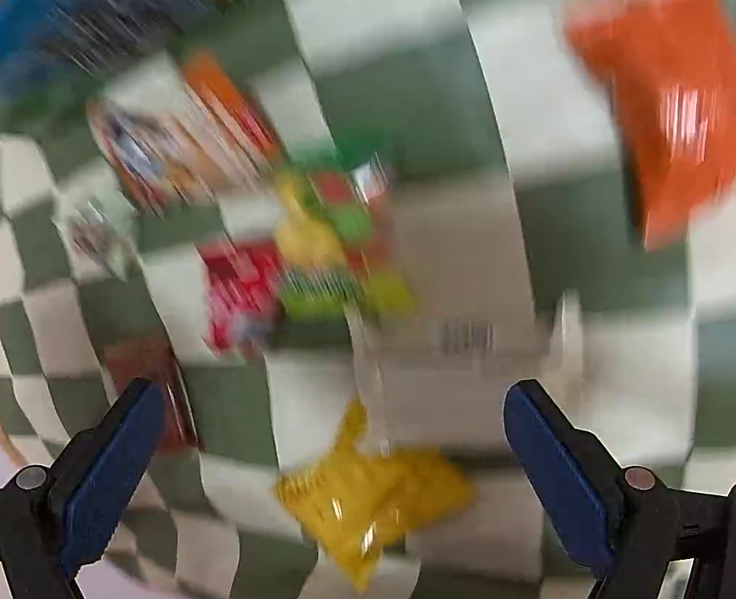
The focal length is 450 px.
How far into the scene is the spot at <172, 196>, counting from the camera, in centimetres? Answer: I'd estimate 24.8 cm.
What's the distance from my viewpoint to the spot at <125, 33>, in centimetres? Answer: Roughly 17.9 cm.
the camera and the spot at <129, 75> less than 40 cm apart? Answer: Yes
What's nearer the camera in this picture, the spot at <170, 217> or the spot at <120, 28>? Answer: The spot at <120, 28> is closer to the camera.
